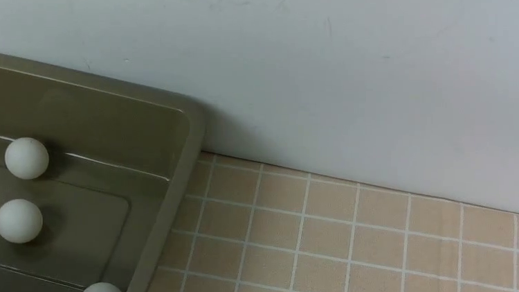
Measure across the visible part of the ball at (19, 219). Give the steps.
Real size ≈ 3.9 cm
Edges: (19, 199), (19, 243)
Size in pixels = 243 - 199 = 44 px
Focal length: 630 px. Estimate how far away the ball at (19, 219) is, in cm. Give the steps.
Depth = focal length · real size / size in pixels = 630 · 3.9 / 44 = 55.8 cm
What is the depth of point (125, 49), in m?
0.535
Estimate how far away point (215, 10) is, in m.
0.469
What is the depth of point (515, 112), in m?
0.479
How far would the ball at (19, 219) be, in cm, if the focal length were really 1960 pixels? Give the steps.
Depth = focal length · real size / size in pixels = 1960 · 3.9 / 44 = 173.7 cm
